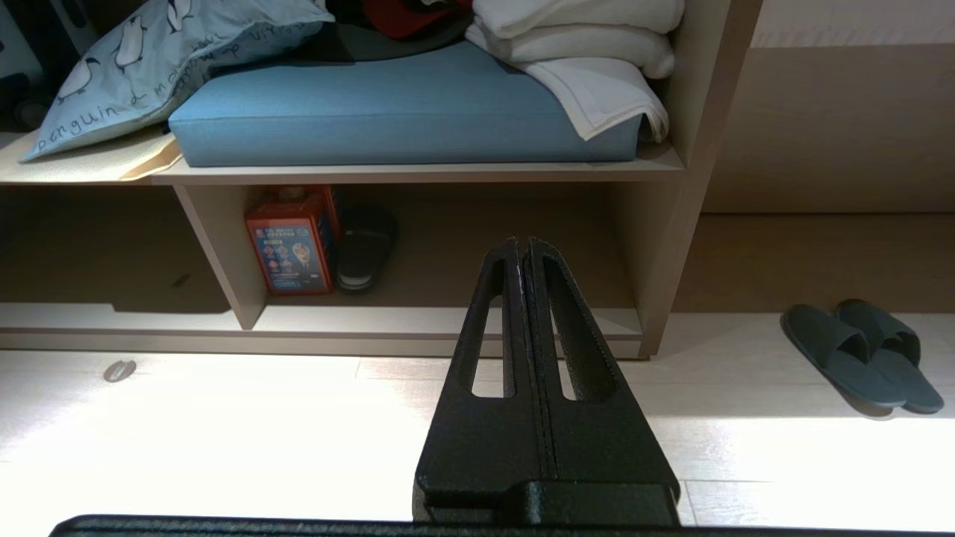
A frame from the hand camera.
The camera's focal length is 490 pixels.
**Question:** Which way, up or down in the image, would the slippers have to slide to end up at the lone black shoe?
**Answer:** Up.

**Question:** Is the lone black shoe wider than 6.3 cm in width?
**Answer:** Yes.

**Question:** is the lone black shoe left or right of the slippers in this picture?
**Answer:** Left.

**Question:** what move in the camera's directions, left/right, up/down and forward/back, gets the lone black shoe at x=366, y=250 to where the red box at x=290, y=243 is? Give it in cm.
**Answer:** Left: 13.1 cm; up: 1.1 cm; back: 9.2 cm.

